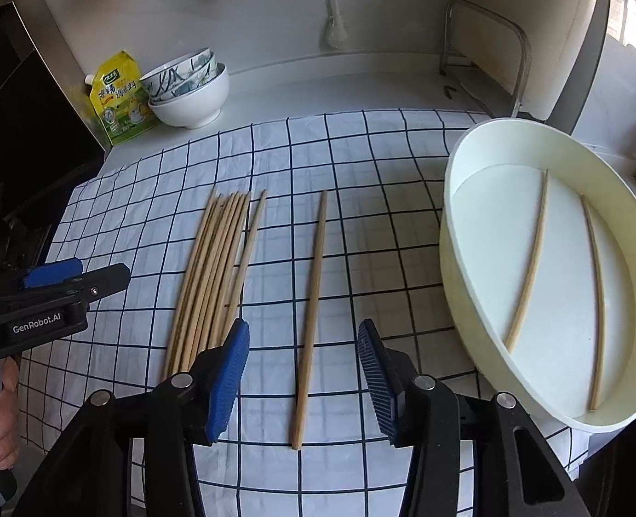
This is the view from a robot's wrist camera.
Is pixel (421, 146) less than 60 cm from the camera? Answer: Yes
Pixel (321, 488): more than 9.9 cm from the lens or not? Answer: Yes
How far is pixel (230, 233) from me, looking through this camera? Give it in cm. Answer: 26.8 cm
